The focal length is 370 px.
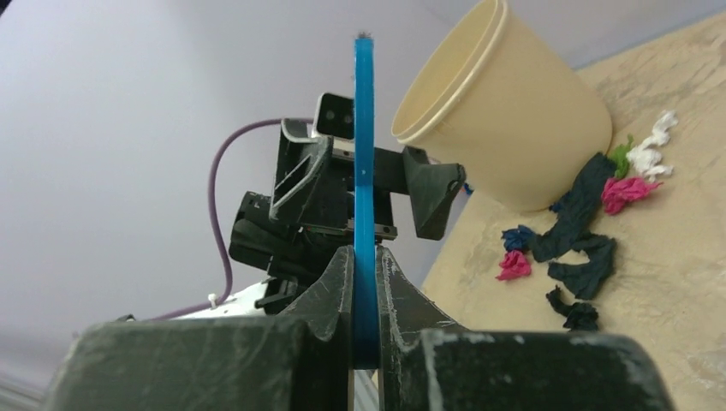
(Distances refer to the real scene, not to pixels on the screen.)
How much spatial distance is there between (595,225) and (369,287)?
45.8 centimetres

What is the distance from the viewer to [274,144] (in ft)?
2.379

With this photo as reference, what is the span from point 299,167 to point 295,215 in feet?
0.115

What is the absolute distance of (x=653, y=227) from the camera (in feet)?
1.294

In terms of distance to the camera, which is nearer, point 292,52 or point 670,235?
point 670,235

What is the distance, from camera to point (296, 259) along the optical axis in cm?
38.1

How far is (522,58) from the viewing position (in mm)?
447

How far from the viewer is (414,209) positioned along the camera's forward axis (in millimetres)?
310

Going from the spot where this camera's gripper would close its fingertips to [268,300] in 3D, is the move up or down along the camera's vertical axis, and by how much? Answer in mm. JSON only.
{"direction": "down", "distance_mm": 65}

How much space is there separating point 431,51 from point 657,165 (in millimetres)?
526

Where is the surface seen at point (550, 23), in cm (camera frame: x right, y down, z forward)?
(33.1, -34.2, 67.3)

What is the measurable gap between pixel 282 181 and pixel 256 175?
0.470m

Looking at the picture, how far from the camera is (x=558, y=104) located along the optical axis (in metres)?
0.467

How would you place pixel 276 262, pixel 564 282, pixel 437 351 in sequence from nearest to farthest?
1. pixel 437 351
2. pixel 276 262
3. pixel 564 282

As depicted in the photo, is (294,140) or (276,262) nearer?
(294,140)

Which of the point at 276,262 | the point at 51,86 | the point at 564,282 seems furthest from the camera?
the point at 51,86

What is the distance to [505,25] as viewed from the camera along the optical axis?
439mm

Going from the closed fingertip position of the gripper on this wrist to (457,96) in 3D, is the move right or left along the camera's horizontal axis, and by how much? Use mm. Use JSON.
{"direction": "right", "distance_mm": 106}

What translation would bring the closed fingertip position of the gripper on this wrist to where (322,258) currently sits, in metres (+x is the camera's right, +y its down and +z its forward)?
(-0.045, 0.021, 0.222)

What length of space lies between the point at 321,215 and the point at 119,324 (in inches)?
10.04

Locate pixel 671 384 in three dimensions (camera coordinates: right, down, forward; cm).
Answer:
(25.2, 14.6, 30.7)

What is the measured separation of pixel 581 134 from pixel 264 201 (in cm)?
40.8

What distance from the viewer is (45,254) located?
0.632 metres

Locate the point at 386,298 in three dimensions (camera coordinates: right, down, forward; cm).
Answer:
(0.4, 2.2, 9.5)

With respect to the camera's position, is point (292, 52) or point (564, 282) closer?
point (564, 282)

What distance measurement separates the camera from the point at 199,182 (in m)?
0.695

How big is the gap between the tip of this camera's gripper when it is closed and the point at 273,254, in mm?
236
